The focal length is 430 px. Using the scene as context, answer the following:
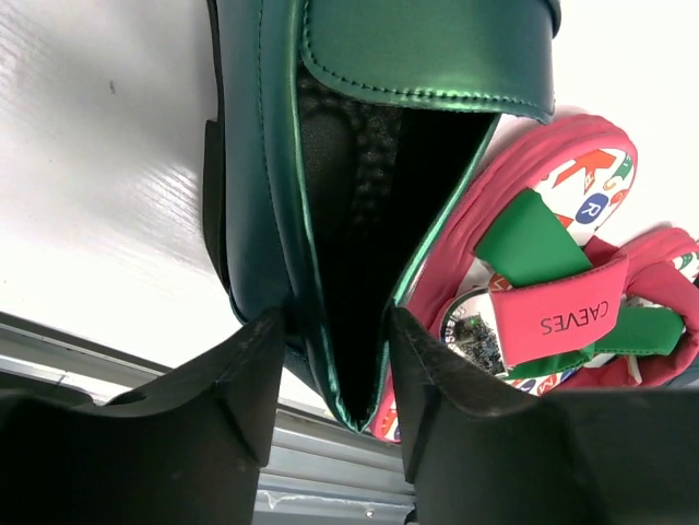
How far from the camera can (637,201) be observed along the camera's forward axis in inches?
13.41

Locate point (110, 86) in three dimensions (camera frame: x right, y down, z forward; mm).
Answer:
(-86, -65, 151)

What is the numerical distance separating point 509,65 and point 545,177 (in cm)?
14.1

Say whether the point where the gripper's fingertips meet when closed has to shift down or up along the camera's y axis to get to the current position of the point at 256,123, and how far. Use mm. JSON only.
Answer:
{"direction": "up", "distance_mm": 52}

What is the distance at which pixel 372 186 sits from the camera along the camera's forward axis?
0.583 ft

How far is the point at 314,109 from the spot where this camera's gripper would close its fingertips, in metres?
0.08

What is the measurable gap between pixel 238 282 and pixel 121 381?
129 millimetres

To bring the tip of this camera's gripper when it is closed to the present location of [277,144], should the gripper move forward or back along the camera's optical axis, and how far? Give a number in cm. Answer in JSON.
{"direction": "back", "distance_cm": 5.3}

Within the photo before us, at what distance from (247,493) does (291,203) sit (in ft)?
0.21

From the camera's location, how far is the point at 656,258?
35.7 centimetres

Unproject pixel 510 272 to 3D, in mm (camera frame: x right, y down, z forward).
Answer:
(87, 2, 236)

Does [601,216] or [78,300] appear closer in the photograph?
[78,300]

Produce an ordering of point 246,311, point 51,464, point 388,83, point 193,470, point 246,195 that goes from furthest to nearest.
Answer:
1. point 246,311
2. point 246,195
3. point 388,83
4. point 193,470
5. point 51,464

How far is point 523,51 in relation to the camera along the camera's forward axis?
11.0cm

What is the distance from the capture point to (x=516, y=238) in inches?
9.11

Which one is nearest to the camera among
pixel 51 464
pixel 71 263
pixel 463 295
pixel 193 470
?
pixel 51 464

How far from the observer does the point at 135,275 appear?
0.643ft

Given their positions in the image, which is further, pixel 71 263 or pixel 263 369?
pixel 71 263

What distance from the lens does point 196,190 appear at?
185 mm

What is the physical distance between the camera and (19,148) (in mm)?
150

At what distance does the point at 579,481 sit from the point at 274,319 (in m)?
0.10

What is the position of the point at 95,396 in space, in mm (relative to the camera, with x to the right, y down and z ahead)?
(-135, 67, 222)

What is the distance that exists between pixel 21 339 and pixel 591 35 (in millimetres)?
322

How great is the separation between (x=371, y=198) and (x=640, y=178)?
0.26 m

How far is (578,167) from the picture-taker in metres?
0.23

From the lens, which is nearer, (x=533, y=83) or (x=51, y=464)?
(x=51, y=464)

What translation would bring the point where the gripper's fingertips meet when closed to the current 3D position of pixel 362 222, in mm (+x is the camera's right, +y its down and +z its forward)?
(10, -36, 33)
